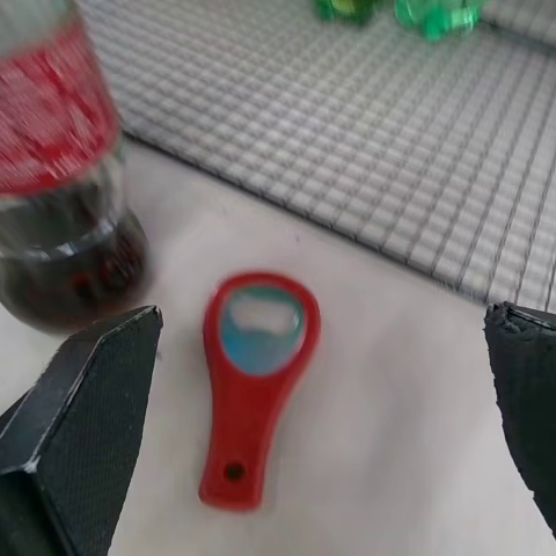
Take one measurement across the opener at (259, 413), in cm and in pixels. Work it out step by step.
Actual size ≈ 8.8 cm
Edges: (257, 506), (263, 271)
Size in the image = √((263 - 257)² + (506 - 271)²) = 235 px
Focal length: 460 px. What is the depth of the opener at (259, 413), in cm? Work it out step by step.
Distance from the camera = focal length · actual size / size in the image = 460 · 8.8 / 235 = 17.2 cm
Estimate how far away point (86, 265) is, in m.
0.148
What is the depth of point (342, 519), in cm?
14.1
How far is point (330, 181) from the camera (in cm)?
23.6
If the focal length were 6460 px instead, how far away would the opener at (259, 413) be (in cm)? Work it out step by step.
Distance from the camera = focal length · actual size / size in the image = 6460 · 8.8 / 235 = 241.9 cm
